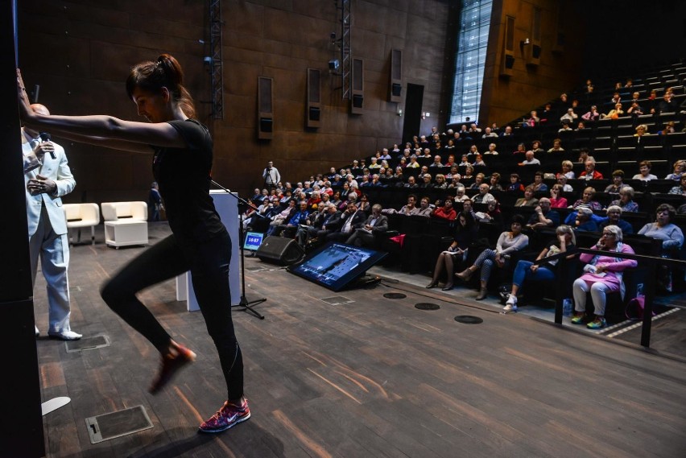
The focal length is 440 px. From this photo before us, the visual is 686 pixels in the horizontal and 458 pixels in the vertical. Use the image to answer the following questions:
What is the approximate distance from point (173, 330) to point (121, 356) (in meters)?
0.58

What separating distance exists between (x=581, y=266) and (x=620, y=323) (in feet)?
2.03

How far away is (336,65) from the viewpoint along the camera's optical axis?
43.7ft

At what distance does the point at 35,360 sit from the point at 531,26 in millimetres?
15481

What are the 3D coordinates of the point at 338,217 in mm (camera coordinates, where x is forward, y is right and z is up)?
(6848, -68, 174)

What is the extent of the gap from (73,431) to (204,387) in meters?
0.61

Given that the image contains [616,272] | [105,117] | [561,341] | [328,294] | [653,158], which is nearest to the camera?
[105,117]

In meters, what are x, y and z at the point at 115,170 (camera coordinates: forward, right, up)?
(10.73, -5.49, 1.42)

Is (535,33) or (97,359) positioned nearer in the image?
(97,359)

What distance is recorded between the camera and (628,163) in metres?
6.61

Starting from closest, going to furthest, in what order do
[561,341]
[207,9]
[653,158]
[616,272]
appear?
[561,341] < [616,272] < [653,158] < [207,9]

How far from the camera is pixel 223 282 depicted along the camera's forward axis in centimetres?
170

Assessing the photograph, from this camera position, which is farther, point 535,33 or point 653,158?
point 535,33

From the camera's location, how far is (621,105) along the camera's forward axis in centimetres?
1012

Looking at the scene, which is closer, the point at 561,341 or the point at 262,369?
the point at 262,369

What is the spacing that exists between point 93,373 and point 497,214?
4.38 m

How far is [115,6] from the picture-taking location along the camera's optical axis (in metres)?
10.4

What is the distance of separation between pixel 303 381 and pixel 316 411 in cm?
36

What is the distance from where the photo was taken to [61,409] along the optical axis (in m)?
2.12

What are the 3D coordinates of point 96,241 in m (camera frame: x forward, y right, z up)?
(8.08, -4.48, -0.22)

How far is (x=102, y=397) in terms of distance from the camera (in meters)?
2.25

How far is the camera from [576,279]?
399 cm

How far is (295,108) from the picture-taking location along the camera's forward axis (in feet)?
42.7
